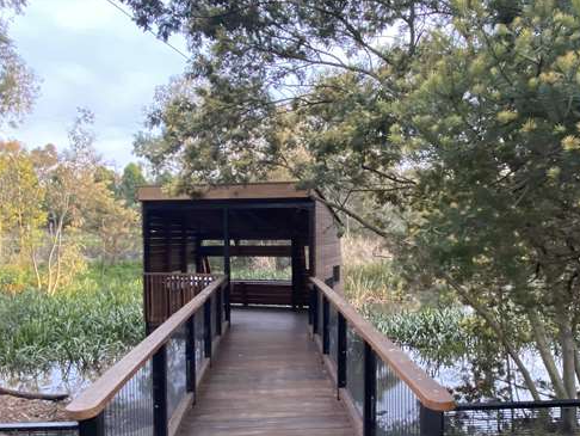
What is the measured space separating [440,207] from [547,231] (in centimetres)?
50

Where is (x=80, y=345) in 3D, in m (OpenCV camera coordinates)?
(-3.98, 2.44, 10.26)

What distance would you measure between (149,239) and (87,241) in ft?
48.3

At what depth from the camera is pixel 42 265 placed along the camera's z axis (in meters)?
19.8

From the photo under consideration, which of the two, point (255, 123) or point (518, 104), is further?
point (255, 123)

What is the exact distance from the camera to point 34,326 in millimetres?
10920

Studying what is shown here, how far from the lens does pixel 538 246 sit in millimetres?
2626

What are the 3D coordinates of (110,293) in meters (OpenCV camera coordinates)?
(-5.23, 2.22, 15.81)

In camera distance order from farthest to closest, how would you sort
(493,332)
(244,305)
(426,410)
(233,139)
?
(244,305), (233,139), (493,332), (426,410)

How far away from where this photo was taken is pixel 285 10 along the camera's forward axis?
6.43 meters

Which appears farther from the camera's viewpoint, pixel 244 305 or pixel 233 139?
pixel 244 305

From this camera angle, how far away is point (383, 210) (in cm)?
767

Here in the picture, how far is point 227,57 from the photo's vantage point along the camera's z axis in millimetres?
7060

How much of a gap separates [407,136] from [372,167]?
332cm

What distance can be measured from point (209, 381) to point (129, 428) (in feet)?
9.32

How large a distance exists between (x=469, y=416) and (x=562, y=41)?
149cm

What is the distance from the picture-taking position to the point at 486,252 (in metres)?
2.48

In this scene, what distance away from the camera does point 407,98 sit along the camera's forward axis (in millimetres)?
2237

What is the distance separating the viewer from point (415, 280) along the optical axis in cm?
490

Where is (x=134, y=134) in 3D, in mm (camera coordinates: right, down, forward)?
(-7947, -4208, 28388)

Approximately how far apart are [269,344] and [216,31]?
399cm

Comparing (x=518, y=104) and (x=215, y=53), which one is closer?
(x=518, y=104)

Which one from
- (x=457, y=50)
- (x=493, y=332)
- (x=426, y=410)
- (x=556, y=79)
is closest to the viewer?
(x=556, y=79)
